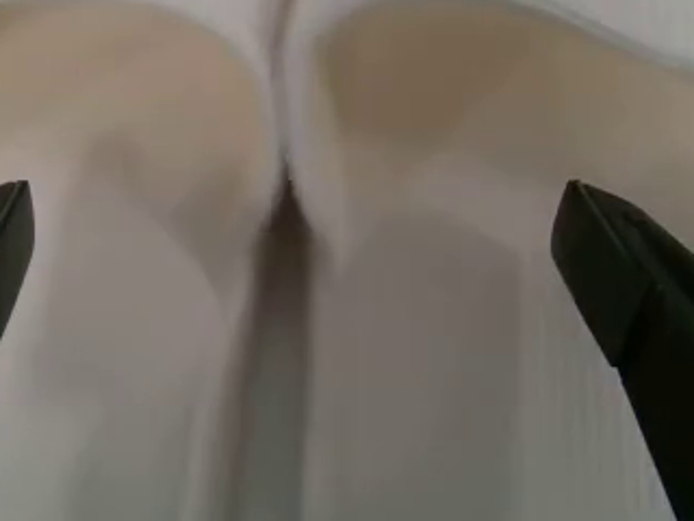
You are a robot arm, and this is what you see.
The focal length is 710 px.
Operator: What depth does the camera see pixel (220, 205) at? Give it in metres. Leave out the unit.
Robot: 0.178
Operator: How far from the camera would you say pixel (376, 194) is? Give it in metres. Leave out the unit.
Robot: 0.185
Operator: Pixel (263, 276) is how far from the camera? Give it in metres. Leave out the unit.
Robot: 0.176
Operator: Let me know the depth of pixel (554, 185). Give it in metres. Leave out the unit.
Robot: 0.186
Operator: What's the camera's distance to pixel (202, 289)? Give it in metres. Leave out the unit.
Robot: 0.171
